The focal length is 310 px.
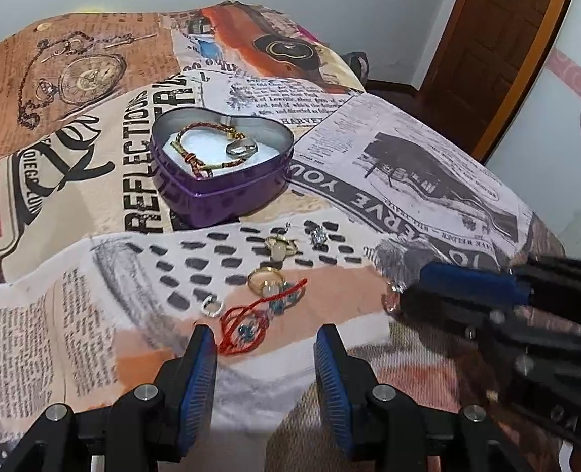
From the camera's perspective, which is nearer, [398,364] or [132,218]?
[398,364]

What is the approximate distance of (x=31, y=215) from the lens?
17.7cm

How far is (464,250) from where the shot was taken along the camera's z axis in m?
0.200

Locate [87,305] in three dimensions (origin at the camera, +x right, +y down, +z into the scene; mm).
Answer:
(-96, 32, 123)

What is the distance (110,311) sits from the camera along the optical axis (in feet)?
0.404

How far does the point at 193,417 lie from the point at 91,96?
0.524 meters

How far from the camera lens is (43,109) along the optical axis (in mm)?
359

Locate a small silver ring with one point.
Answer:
(212, 306)

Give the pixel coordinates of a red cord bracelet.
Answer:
(246, 327)

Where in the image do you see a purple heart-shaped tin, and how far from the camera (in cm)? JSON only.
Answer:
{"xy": [216, 192], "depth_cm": 16.8}

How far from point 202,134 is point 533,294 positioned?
22.9 cm

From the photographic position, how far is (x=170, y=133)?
0.664 ft

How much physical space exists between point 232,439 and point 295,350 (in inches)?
1.80

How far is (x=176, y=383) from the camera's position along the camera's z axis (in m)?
0.078

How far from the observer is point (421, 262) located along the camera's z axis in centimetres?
18.2

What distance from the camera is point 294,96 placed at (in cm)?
32.0

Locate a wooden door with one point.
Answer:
(505, 20)

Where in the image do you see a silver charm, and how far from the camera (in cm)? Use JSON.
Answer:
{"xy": [318, 237], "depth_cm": 19.2}

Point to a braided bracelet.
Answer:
(211, 144)

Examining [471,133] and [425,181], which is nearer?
[425,181]

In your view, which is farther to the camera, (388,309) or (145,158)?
(145,158)

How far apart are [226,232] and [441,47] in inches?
88.60

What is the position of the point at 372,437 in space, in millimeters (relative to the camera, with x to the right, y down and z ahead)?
(21, 49, 63)
